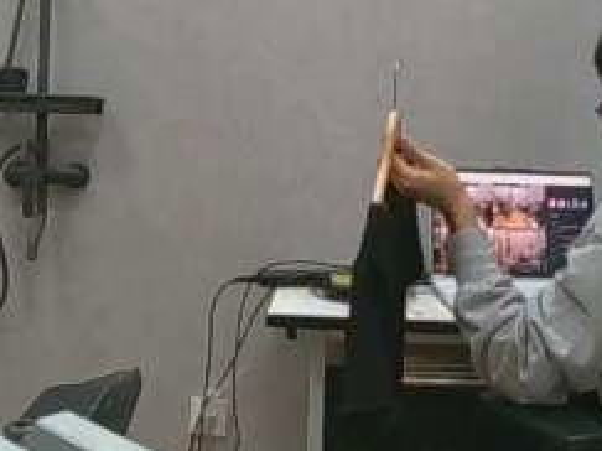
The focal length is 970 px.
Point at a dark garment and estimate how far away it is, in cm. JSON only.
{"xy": [390, 263], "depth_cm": 121.0}
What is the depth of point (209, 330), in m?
2.26
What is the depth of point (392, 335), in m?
1.18
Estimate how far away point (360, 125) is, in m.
2.23
